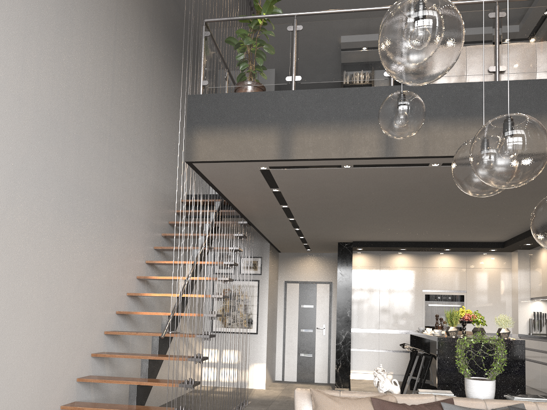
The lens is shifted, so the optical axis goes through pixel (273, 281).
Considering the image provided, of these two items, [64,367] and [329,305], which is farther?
[329,305]

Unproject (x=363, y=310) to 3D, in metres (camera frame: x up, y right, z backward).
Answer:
(-0.54, 1.61, -8.38)

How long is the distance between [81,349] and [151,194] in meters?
2.44

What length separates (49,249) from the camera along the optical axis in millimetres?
4113

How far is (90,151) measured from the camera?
15.5ft

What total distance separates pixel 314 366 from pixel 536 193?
5.71 metres

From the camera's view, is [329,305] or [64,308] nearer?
[64,308]

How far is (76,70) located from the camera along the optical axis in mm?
4464

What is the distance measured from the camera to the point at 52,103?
13.5 feet

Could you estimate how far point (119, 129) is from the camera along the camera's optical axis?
210 inches

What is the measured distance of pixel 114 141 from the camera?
17.1ft

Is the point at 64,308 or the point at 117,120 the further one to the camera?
the point at 117,120

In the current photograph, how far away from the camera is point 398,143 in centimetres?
379

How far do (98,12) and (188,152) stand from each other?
6.96ft

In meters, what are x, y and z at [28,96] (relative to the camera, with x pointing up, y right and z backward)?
(1.50, -2.00, -3.80)

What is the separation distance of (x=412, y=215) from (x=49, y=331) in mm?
4340

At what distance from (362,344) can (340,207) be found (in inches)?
137

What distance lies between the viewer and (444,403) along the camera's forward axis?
301cm

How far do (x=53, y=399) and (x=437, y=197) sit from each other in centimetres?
430

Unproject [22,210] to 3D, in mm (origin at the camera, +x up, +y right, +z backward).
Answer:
(572, -2020, -3766)

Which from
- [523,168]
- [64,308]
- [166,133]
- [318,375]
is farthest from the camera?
[318,375]

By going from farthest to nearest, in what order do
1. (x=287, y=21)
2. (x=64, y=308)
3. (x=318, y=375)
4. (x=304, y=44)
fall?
(x=318, y=375) → (x=287, y=21) → (x=64, y=308) → (x=304, y=44)

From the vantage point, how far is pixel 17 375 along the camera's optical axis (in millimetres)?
3747
